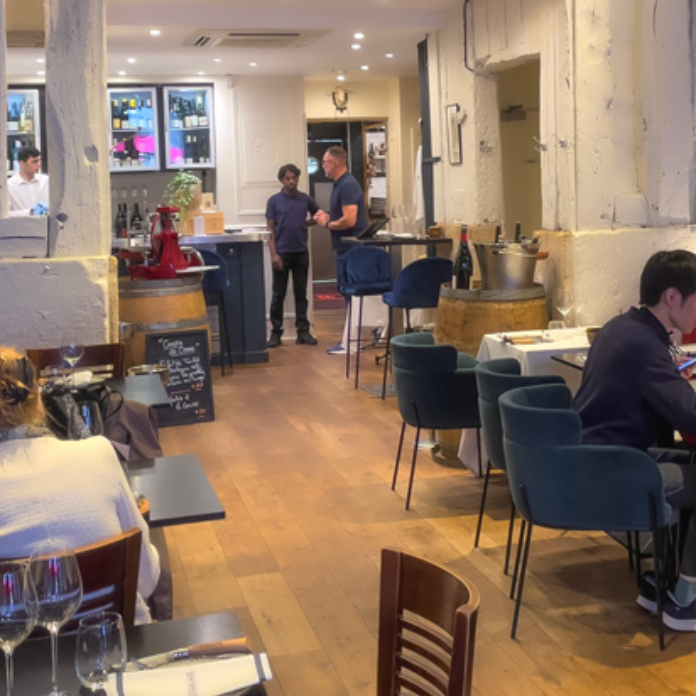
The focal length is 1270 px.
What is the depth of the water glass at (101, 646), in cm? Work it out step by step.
Edges: (101, 611), (100, 690)
Real span ≈ 12.4 cm
Apparent span = √((101 − 100)² + (690 − 611)²) = 79 px
Distance from the camera = focal length × real span ÷ apparent span = 1270 × 12.4 ÷ 79 = 199.3 cm
